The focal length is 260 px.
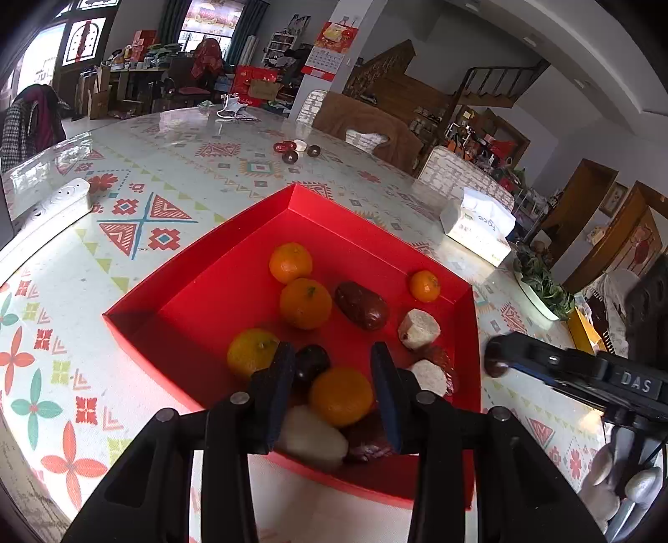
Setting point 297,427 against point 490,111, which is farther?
point 490,111

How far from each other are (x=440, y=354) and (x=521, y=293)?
39.5cm

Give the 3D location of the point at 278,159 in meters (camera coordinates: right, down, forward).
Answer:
(-0.094, -0.209, 0.399)

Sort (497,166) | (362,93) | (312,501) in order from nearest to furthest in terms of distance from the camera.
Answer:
(312,501) < (497,166) < (362,93)

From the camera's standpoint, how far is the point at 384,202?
43.0 cm

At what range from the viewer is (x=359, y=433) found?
12.0cm

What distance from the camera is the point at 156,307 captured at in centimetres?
14.0

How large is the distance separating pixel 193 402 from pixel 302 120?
1000mm

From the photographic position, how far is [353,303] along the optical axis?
192mm

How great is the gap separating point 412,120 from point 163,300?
12.627 ft

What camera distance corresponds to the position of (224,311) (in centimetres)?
16.7

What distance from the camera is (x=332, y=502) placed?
0.346 ft

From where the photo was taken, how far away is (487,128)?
3253 mm

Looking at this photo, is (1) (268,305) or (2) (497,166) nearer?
(1) (268,305)

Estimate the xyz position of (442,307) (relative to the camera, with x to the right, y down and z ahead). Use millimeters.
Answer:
(121, 29, 268)

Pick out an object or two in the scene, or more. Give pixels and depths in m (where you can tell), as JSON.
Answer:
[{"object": "white power strip", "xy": [54, 205]}, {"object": "tissue box", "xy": [478, 232], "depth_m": 0.409}, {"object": "red tray", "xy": [216, 267], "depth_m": 0.190}]

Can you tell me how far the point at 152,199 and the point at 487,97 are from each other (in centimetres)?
519.1

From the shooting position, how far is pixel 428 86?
10.419ft
